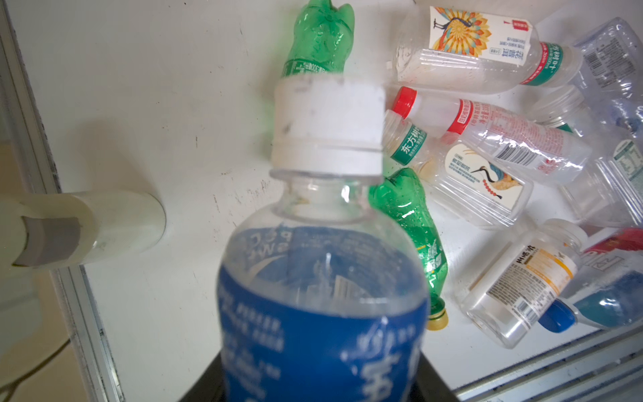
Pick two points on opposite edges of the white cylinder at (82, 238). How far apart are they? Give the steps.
Physical size ~ 5.1 cm
Opposite edges: (81, 192), (83, 264)
Size in pixels = sqrt((83 - 81)**2 + (264 - 192)**2) = 72 px
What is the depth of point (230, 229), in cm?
25.3
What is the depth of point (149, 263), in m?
0.246
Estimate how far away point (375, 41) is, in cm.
26.6
